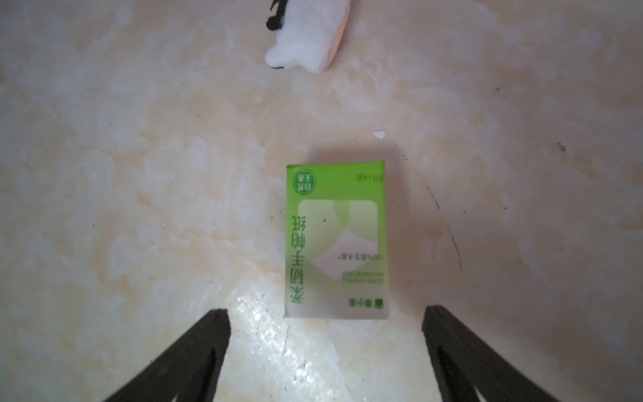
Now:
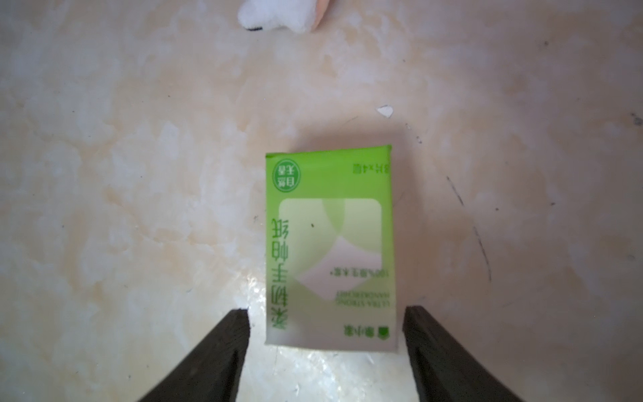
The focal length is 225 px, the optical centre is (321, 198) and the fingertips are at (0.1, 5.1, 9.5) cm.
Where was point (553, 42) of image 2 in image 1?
[502, 88]
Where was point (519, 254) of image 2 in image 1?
[482, 247]
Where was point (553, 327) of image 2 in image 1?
[508, 304]
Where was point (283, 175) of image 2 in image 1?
[302, 182]
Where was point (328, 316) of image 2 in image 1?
[336, 291]
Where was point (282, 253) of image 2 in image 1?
[300, 242]
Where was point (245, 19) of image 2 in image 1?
[271, 60]
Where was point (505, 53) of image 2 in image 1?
[469, 95]
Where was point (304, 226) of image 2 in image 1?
[318, 221]
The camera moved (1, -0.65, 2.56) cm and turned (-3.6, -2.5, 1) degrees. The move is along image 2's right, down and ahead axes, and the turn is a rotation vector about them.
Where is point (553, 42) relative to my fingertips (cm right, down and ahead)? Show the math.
Same point in image 1: (502, 88)
Lens distortion: small
With the camera's turn undone = (502, 88) rotated by (3.6, 2.5, -1) degrees = (523, 62)
Shift in x = 523 − 553 = -30 px
Pixels from centre = 523 − 321 = 202 px
Depth = (focal length × move right − pixels from centre × move ahead) ÷ shift = (225 × 1 − 202 × 2.56) ÷ (-30) = (225 − 517.12) ÷ (-30) = -292.12 ÷ (-30) = 9.7 cm
Right of the camera ≈ 10.1 cm
Down from the camera ≈ -6.3 cm
From the fingertips = (right, down, depth) − fingertips = (10.1, -6.3, 9.7) − (0.1, 5.1, 9.5) = (10.0, -11.4, 0.2) cm
Is that point where the fingertips would close? no
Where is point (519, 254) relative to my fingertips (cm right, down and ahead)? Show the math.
Same point in image 1: (482, 247)
Lens distortion: small
With the camera's turn undone = (482, 247) rotated by (3.6, 2.5, -1) degrees = (496, 231)
Shift in x = 496 − 519 = -23 px
Pixels from centre = 496 − 321 = 175 px
Depth = (focal length × move right − pixels from centre × move ahead) ÷ shift = (225 × 1 − 175 × 2.56) ÷ (-23) = (225 − 448) ÷ (-23) = -223 ÷ (-23) = 9.7 cm
Right of the camera ≈ 8.6 cm
Down from the camera ≈ 2.2 cm
From the fingertips = (right, down, depth) − fingertips = (8.6, 2.2, 9.7) − (0.1, 5.1, 9.5) = (8.5, -2.9, 0.2) cm
Is that point where the fingertips would close? no
